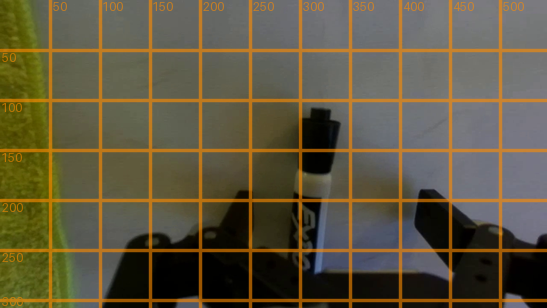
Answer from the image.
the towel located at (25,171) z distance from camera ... 6 inches
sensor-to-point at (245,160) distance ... 6 inches
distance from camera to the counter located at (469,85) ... 6 inches
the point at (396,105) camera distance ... 6 inches
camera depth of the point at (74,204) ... 6 inches
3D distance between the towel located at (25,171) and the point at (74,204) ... 1 inch
